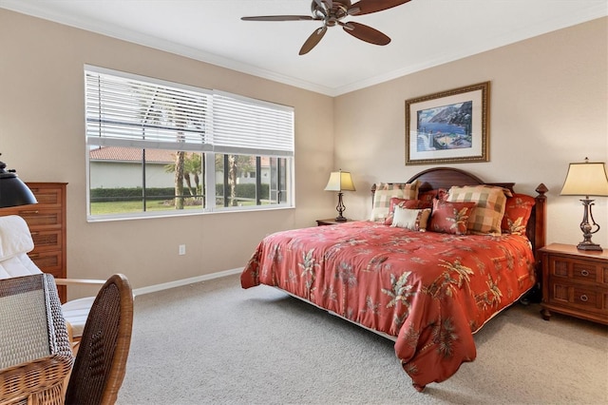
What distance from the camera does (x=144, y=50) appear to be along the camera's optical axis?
3.52m

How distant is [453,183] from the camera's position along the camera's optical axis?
3.89 meters

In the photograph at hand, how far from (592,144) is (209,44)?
13.4ft

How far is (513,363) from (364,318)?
1.01 metres

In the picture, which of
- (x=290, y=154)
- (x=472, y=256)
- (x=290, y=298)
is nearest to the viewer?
(x=472, y=256)

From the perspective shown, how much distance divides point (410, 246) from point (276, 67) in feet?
10.2

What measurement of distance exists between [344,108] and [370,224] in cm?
234

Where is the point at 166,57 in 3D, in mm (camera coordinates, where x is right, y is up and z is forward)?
(-1597, 1686, 3672)

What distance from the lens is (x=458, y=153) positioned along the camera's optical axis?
3914 millimetres

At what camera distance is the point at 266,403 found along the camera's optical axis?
1746mm

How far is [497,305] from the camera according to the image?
238 cm

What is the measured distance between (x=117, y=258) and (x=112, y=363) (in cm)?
300

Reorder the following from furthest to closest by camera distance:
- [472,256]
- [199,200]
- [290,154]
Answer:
[290,154] > [199,200] > [472,256]

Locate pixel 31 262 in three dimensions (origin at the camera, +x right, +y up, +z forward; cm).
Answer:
(-191, -42, 221)

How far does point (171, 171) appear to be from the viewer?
389cm

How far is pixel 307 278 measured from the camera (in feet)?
8.98

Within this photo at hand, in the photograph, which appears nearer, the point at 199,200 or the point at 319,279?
the point at 319,279

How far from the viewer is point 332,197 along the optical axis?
18.2ft

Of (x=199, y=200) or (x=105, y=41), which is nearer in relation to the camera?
(x=105, y=41)

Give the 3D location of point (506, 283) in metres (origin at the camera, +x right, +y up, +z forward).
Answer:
(1.63, -0.65, 2.53)

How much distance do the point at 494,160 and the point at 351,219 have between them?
7.51 feet

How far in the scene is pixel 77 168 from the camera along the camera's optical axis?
3135 mm

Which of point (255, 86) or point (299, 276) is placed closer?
point (299, 276)
